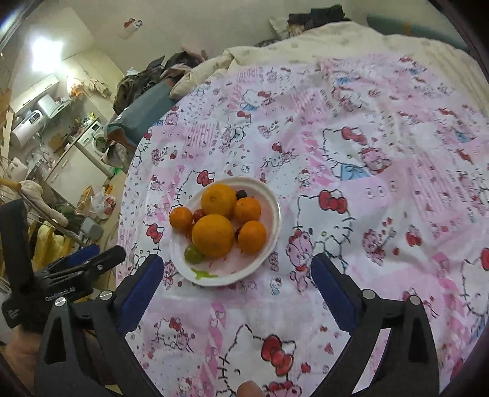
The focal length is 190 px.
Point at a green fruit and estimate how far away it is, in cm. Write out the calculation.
Location: (192, 255)
Edges: (185, 248), (200, 262)
Apparent span = sqrt((200 - 185)**2 + (262 - 248)**2) = 21 px
Real span ~ 3.2 cm
Depth = focal length * real span / apparent span = 190 * 3.2 / 21 = 29.0 cm
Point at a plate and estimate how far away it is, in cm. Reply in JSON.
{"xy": [213, 272], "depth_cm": 27.0}
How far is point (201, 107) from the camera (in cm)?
58.6
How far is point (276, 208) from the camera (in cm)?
27.1
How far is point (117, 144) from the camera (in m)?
0.726
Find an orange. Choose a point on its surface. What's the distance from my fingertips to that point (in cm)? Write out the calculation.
Where the fingertips would meet: pixel (238, 255), depth ~ 12.9 cm
Orange: pixel (213, 234), depth ~ 26.0 cm
Ahead = object depth - fingertip depth = 26.0 - 12.9 = 13.1 cm
Right of the fingertips ~ -3.4 cm
Down from the fingertips ~ 0.7 cm
Total distance = sqrt(ahead**2 + right**2 + down**2) = sqrt(13.1**2 + (-3.4)**2 + 0.7**2) = 13.6 cm
